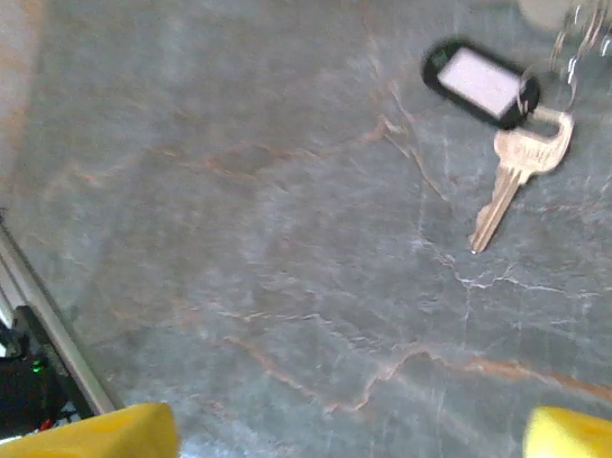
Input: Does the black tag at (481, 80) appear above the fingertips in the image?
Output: Yes.
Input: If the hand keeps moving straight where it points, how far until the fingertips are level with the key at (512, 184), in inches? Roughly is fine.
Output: Around 3 inches.
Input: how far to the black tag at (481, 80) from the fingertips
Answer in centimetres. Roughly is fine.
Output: Around 13 centimetres.
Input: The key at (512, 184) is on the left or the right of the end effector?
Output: Right.
